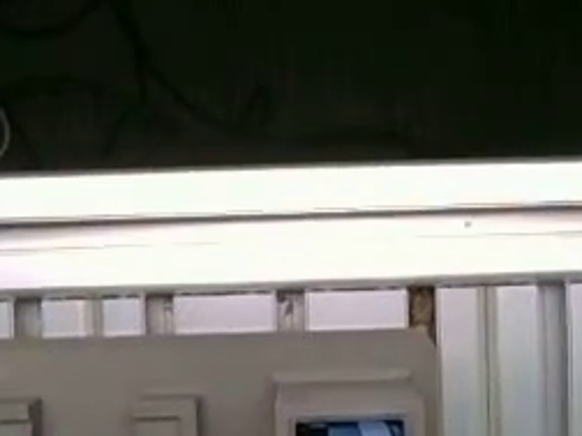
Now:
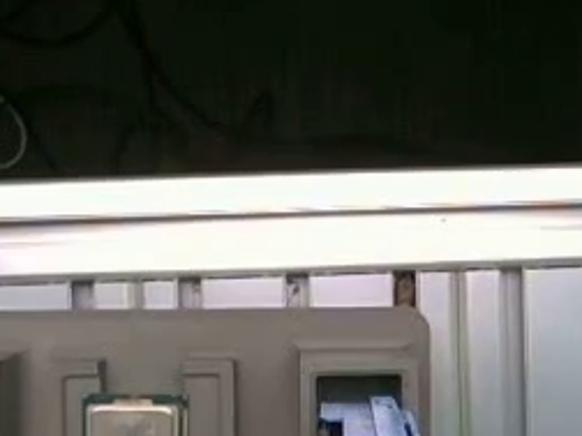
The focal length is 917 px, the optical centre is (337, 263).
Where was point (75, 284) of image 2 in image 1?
[19, 302]
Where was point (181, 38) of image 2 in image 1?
[173, 27]
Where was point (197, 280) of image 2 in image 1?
[168, 297]
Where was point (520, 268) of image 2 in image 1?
[563, 282]
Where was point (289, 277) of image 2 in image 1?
[281, 294]
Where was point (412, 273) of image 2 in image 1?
[430, 288]
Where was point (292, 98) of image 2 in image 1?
[290, 90]
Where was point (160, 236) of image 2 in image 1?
[121, 243]
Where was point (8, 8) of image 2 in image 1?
out of view
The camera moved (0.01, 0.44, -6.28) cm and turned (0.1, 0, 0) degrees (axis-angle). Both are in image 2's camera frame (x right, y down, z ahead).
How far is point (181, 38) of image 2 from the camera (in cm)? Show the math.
Match in image 1: (173, 27)
Lens distortion: small
Without the rotation = (173, 27) rotated by (-0.1, 0, 0) degrees = (173, 29)
Disparity in y = 29 - 38 = -9 px, too small to triangulate
Estimated depth ~ 116.4 cm
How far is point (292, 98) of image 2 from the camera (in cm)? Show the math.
Match in image 1: (290, 90)
Lens distortion: small
Without the rotation = (290, 90) rotated by (-0.1, 0, 0) degrees = (290, 92)
Disparity in y = 92 - 98 = -6 px, too small to triangulate
Estimated depth ~ 116.9 cm
